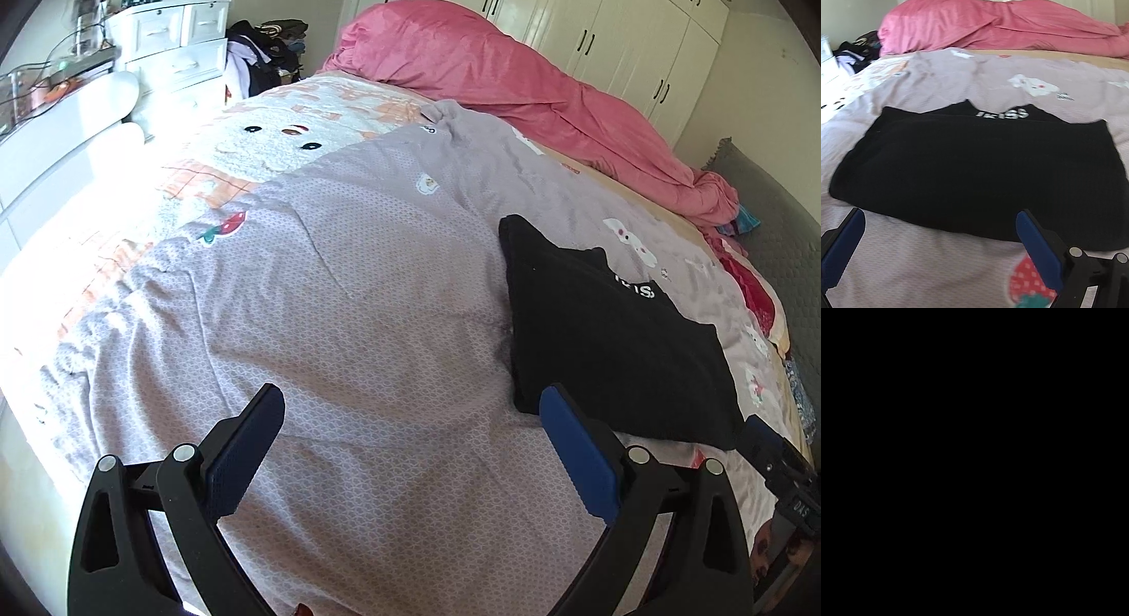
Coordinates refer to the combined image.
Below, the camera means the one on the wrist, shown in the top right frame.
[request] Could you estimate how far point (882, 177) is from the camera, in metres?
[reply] The depth is 0.234 metres.
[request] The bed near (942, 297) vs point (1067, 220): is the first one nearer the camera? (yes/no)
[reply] yes
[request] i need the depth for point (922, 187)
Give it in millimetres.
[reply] The camera is 224 millimetres from point (922, 187).
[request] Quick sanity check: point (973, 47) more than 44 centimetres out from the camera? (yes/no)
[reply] yes
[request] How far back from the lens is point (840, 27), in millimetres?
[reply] I'd say 1445 millimetres.
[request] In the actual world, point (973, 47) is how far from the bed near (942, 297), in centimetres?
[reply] That's roughly 97.2 centimetres.
